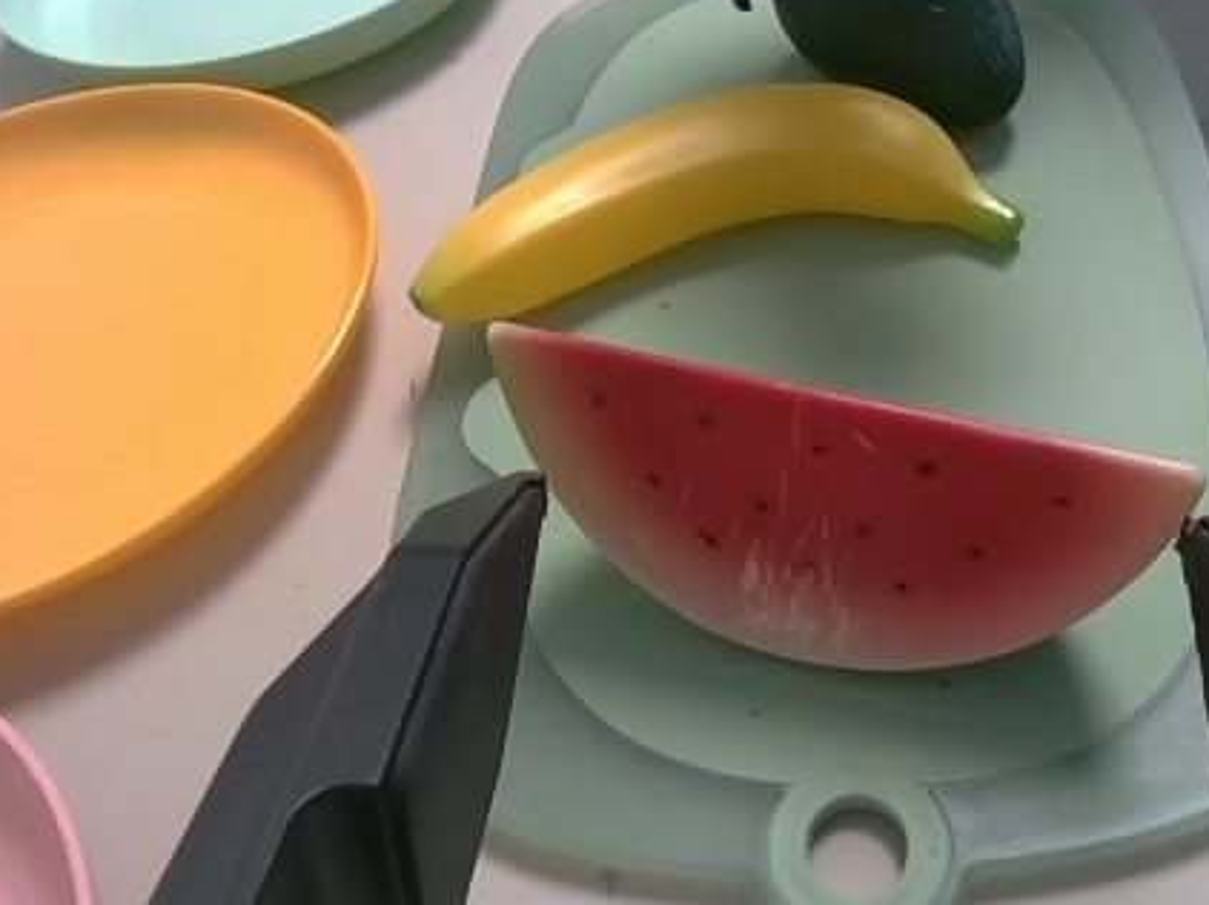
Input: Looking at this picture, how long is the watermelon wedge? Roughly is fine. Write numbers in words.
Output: one hundred five millimetres
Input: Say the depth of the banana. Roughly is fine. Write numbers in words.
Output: two hundred seventy-nine millimetres
